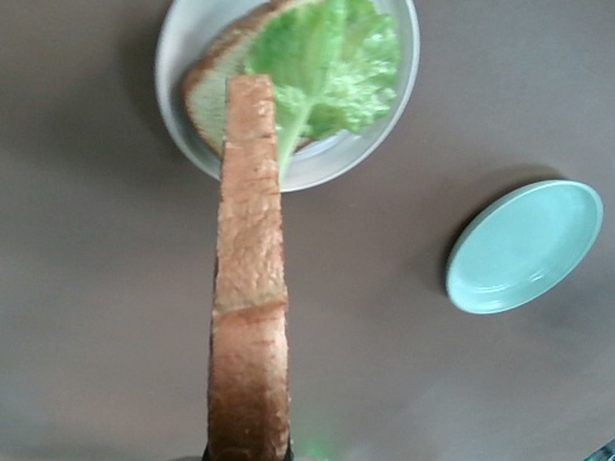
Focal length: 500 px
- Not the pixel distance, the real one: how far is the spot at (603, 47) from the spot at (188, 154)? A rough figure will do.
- 393 millimeters
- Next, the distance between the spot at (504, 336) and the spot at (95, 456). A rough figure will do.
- 596 millimeters
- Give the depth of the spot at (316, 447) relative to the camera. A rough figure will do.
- 791 millimeters
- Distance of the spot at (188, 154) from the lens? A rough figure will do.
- 376 millimeters
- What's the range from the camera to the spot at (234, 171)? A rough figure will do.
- 149 millimeters
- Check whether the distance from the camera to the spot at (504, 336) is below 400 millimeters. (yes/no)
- no
